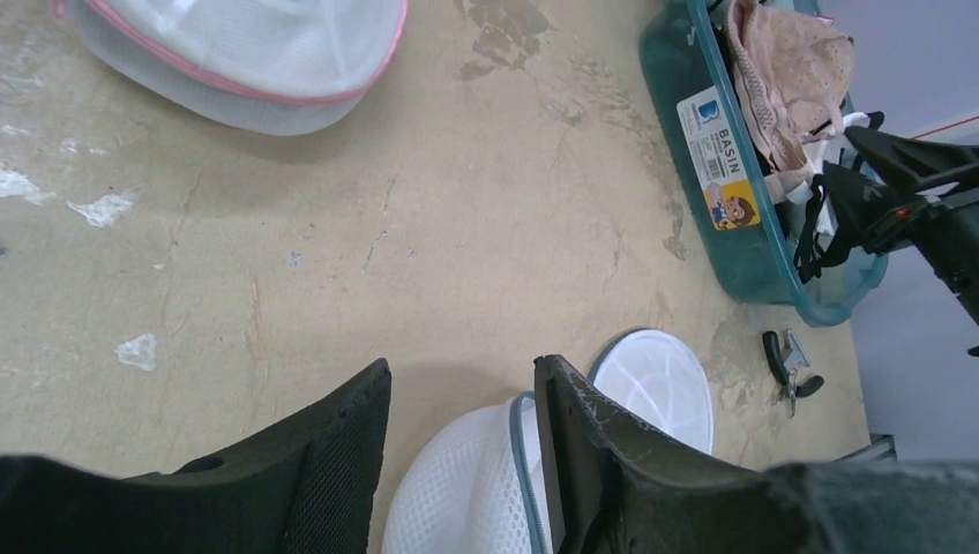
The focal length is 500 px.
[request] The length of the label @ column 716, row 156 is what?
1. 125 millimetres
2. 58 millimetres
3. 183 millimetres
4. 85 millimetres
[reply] 1
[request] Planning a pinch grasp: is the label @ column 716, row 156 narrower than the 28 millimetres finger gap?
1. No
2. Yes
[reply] 1
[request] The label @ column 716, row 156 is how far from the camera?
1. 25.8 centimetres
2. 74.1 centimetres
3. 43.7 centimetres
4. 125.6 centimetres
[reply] 3
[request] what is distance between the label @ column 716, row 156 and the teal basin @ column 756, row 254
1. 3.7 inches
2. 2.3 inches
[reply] 1
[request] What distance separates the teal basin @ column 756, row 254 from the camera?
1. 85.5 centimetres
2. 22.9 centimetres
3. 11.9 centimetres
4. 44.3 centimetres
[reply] 4
